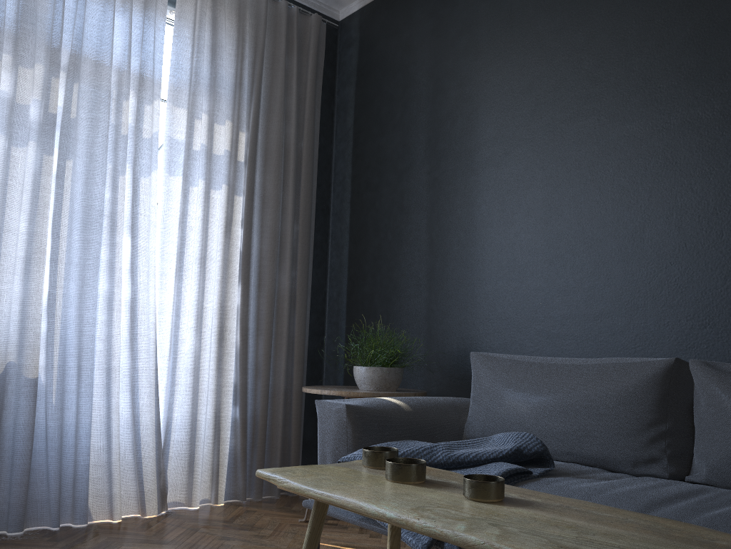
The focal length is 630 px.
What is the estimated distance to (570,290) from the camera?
105 inches

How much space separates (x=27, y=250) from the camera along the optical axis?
2694 millimetres

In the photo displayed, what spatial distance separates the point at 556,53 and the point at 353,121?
56.8 inches

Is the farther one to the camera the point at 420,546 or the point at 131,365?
the point at 131,365

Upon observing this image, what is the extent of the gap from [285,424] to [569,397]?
1.79 metres

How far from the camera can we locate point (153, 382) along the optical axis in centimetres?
298

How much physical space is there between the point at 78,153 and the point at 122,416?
3.97 ft

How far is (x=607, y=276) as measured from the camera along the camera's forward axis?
255 centimetres

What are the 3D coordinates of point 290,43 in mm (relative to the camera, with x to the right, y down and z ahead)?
(-437, -1393, 3669)

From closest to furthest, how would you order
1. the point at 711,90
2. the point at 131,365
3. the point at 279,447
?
1. the point at 711,90
2. the point at 131,365
3. the point at 279,447

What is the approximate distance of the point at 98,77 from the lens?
2918 mm

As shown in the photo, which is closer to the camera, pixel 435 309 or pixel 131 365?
pixel 131 365

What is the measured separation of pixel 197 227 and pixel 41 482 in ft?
4.44

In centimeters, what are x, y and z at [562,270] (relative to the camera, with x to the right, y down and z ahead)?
(84, -6, 271)

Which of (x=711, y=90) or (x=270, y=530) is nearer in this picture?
(x=711, y=90)

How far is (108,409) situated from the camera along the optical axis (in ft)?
9.24

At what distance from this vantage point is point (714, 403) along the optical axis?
1853 millimetres

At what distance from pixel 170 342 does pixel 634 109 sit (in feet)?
7.60

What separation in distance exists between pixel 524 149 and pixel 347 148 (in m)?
1.36

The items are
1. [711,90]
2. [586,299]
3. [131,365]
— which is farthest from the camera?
[131,365]

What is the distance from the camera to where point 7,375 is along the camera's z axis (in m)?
2.62

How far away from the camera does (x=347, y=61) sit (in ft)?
13.3

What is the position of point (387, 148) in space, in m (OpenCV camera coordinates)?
(0.13, -0.79, 3.66)
